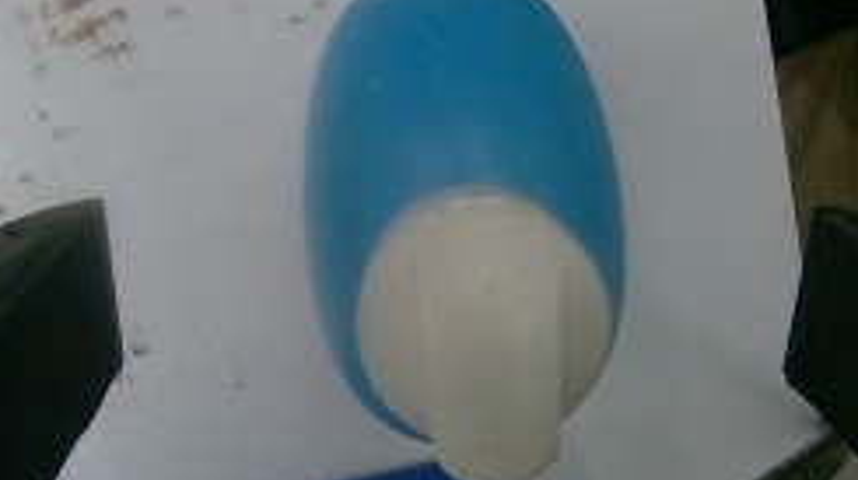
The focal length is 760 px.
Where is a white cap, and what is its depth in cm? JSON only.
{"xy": [485, 317], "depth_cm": 8.6}
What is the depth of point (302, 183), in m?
0.285
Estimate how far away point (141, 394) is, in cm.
30.3
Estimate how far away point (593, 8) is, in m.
0.269
